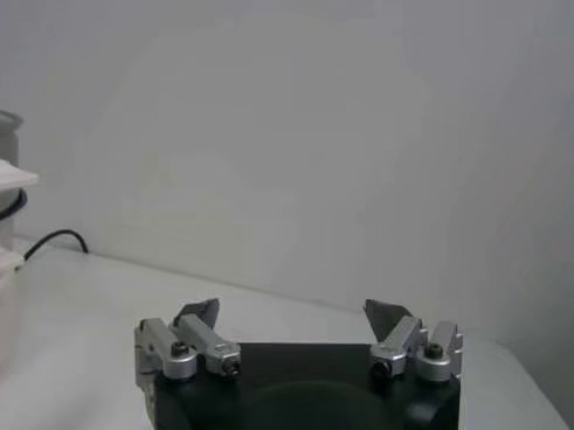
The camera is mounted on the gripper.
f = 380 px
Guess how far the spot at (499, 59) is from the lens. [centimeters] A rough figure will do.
45cm.
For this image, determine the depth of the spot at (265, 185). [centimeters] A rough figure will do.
53cm.
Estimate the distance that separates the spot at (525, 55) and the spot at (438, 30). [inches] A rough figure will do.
4in.
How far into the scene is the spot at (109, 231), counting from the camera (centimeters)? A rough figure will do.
59cm.
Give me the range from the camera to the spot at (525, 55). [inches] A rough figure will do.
18in.
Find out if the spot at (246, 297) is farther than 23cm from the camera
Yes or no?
Yes.
